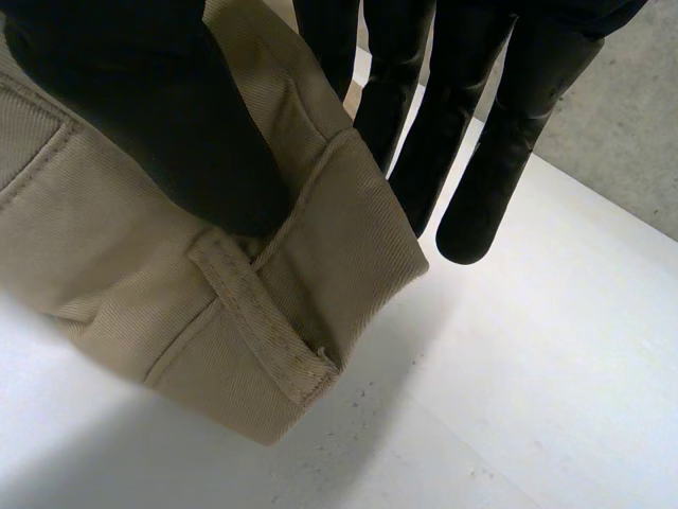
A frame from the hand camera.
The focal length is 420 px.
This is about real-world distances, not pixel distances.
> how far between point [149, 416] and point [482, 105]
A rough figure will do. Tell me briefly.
Going straight from point [149, 416] to point [482, 105] covers 62 cm.
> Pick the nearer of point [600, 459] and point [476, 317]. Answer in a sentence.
Of point [476, 317] and point [600, 459], the one nearer the lens is point [600, 459].
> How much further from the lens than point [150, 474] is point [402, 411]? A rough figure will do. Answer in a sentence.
The depth gap between point [150, 474] and the farther point [402, 411] is 5 cm.
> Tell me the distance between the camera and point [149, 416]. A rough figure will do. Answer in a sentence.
Seen from the camera, point [149, 416] lies at a depth of 13 cm.
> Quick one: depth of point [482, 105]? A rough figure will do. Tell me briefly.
The distance between the lens and point [482, 105] is 62 cm.
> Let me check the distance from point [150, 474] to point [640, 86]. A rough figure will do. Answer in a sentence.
The actual distance between point [150, 474] and point [640, 86] is close to 65 cm.
